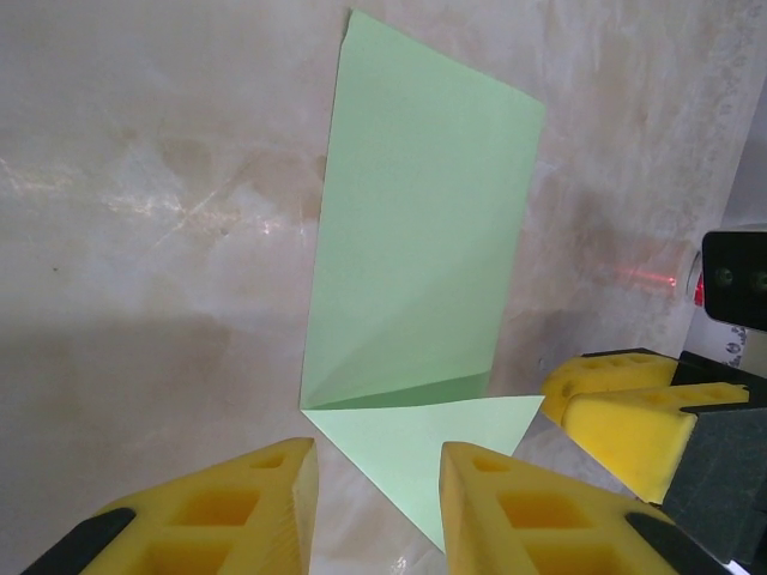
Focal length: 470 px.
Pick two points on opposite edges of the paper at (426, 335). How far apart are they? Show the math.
Actual span ≈ 15.8 cm
Endpoints: (406, 514), (458, 64)
Span in pixels = sqrt((458 - 406)^2 + (514 - 64)^2) = 453 px
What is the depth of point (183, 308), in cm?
9.5
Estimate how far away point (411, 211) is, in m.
0.14
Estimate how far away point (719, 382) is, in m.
0.18
